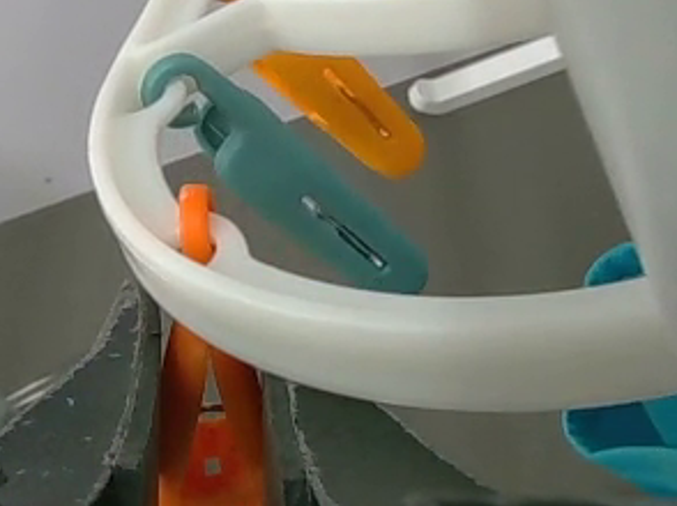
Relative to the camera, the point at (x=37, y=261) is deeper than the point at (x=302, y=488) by 92 centimeters.
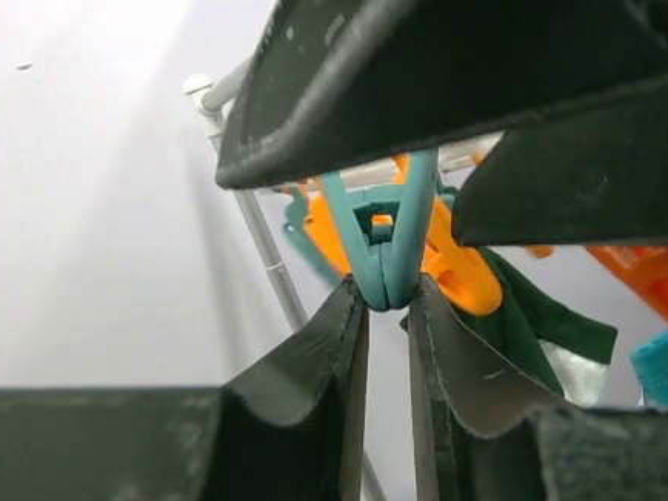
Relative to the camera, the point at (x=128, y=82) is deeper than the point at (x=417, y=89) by 61 centimeters.
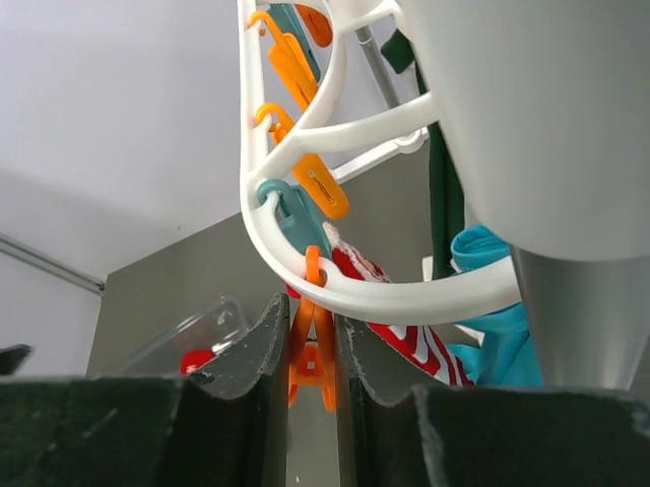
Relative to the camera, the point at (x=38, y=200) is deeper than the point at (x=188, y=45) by 21 centimeters.
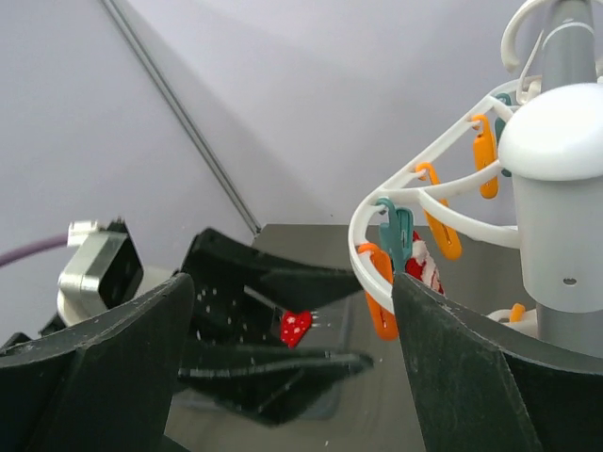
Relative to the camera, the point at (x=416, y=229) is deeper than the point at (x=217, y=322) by 74 centimeters.
